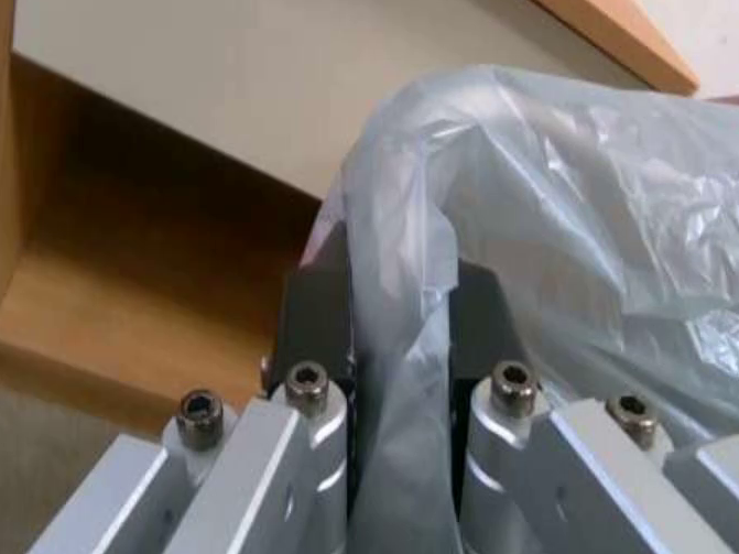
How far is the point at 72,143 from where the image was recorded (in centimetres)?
55.4

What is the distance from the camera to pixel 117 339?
0.467 m

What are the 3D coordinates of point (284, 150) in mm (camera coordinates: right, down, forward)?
(-53, -59, 333)

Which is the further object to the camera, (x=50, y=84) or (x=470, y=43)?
(x=50, y=84)

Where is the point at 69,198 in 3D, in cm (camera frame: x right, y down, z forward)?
(-29.9, -5.8, 51.7)

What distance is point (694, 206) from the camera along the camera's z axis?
0.452 ft

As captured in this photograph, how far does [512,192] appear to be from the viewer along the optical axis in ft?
0.423

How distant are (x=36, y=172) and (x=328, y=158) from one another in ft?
0.868

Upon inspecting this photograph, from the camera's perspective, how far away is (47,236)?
0.481m

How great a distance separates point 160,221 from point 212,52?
1.008 feet

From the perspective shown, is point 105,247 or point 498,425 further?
point 105,247

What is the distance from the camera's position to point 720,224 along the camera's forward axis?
139mm

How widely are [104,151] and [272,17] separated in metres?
0.375

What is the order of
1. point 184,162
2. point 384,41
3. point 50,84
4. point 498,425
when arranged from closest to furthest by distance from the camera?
point 498,425
point 384,41
point 50,84
point 184,162

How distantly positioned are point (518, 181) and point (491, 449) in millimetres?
55

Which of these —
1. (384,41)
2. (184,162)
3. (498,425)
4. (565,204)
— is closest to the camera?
(498,425)

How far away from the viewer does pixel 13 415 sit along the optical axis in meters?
0.452

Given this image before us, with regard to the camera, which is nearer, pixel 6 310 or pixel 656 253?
pixel 656 253

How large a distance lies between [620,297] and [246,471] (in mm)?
104

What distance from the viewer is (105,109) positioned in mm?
609

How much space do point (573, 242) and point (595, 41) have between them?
7.88 inches

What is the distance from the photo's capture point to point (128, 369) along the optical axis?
0.459 metres

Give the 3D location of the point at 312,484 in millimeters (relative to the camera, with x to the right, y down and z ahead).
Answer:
(-10, 26, 91)
